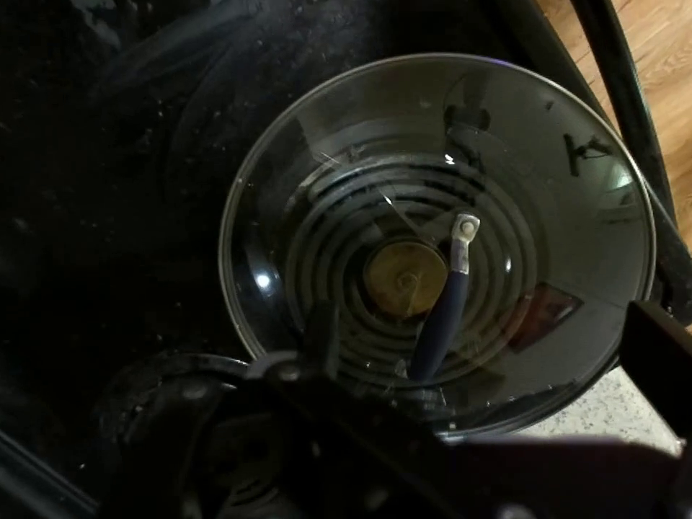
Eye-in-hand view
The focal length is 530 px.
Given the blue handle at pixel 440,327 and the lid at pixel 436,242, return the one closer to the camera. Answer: The blue handle
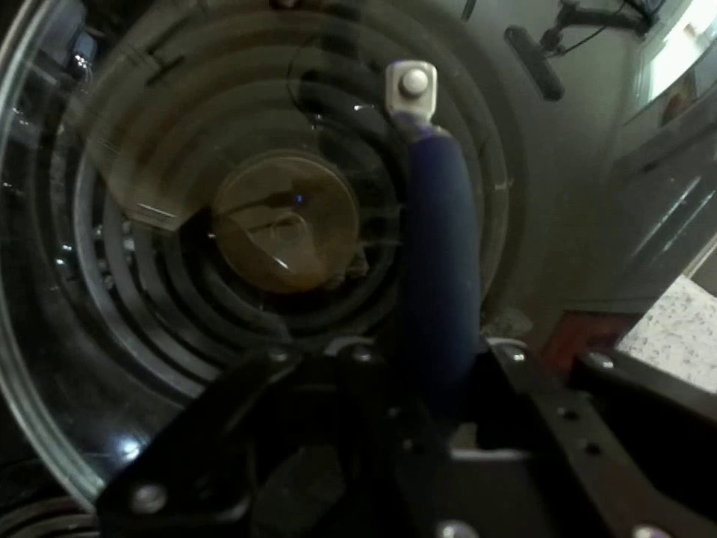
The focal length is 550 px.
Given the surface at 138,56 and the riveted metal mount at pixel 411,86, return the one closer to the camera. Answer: The riveted metal mount at pixel 411,86
